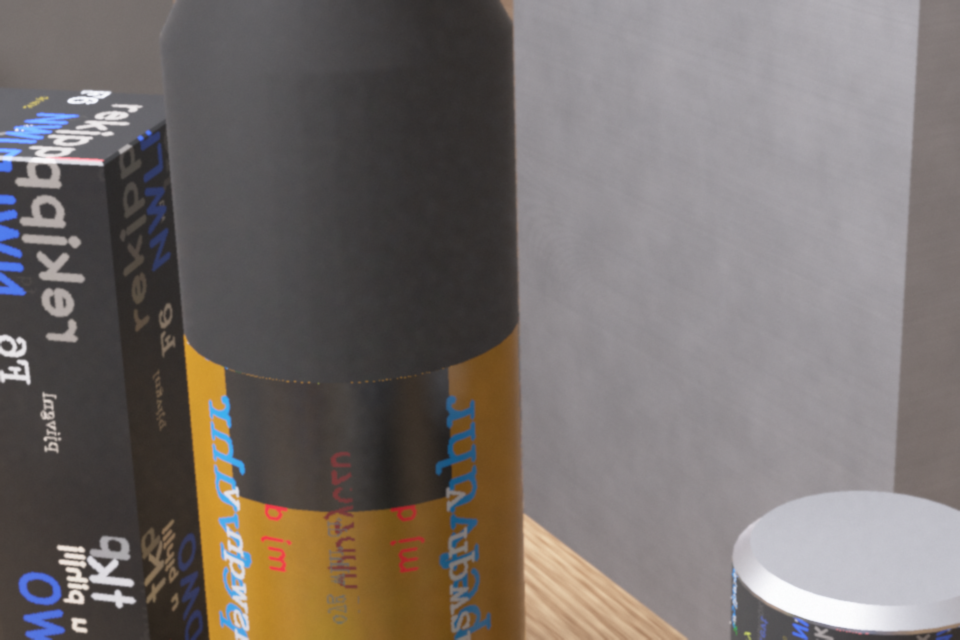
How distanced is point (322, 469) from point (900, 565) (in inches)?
5.57

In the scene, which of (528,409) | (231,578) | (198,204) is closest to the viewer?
(198,204)

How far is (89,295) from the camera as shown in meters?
0.540

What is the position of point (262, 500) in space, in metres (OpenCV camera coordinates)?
(-0.055, 0.045, 0.507)

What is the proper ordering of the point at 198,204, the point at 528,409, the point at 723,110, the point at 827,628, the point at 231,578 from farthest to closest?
the point at 528,409
the point at 723,110
the point at 231,578
the point at 198,204
the point at 827,628

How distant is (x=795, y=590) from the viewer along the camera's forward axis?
0.455 m

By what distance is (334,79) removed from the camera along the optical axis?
0.461 m

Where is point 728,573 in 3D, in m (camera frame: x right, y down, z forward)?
(0.182, 0.186, 1.472)

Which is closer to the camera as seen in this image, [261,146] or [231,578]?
[261,146]

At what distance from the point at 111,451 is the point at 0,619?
0.071 metres

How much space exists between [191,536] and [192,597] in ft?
0.063

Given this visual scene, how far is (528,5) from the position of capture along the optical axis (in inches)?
61.64

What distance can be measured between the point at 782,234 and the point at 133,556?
0.827 m

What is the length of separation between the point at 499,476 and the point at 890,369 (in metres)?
0.776

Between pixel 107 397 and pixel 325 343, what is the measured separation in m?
0.093

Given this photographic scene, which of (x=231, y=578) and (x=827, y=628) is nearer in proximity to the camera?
(x=827, y=628)

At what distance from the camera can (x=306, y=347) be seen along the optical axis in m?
0.486

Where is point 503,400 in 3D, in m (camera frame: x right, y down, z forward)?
(0.006, 0.021, 0.517)

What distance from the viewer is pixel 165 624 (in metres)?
0.586

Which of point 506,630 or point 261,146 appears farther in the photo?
point 506,630

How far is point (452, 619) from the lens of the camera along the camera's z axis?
52.1 cm

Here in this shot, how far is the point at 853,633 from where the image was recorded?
0.446 meters

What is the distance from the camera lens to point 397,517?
0.504 meters
